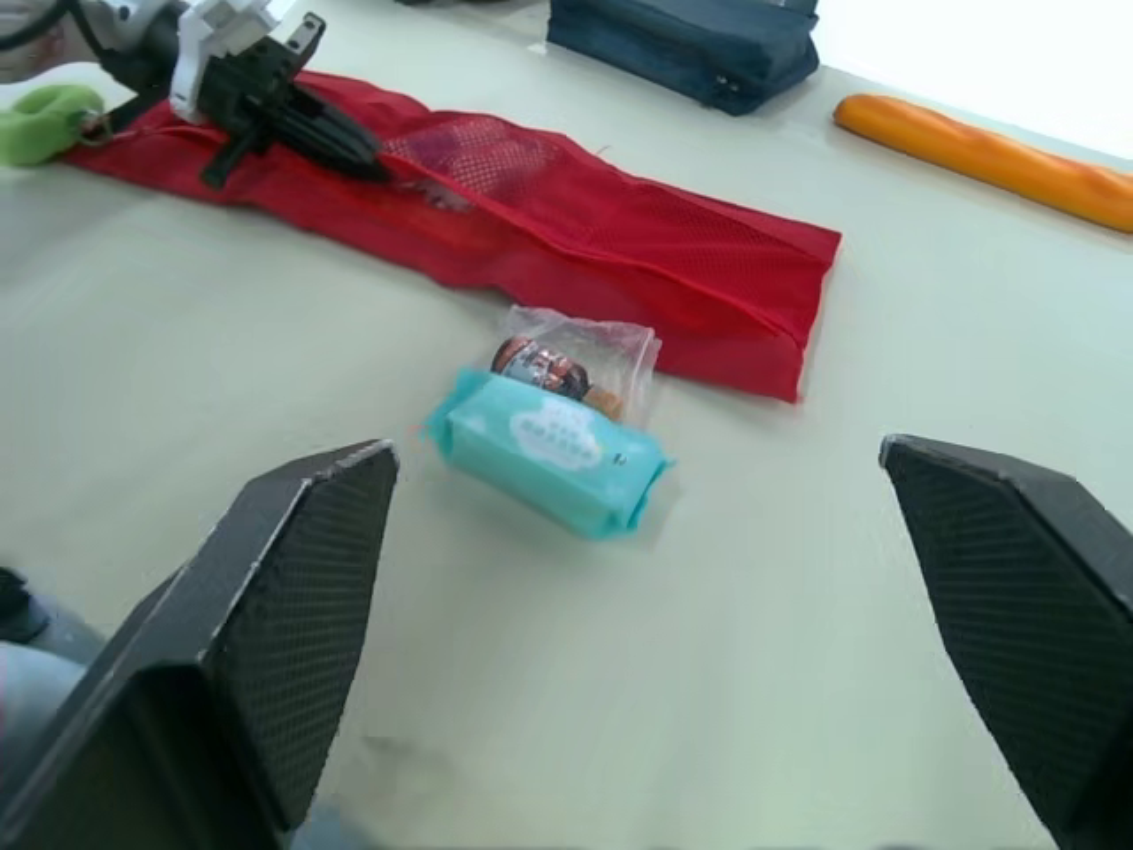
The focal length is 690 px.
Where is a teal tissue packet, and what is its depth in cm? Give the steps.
Position in the image: (537, 443)
Edges: (448, 397), (647, 502)
Apparent size = √((647 - 448)² + (502 - 397)²) = 225 px
Real size ≈ 9.4 cm
Depth = focal length · real size / apparent size = 690 · 9.4 / 225 = 28.8 cm
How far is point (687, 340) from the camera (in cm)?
34.2
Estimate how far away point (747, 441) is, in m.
0.312
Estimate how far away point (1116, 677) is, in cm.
6.0
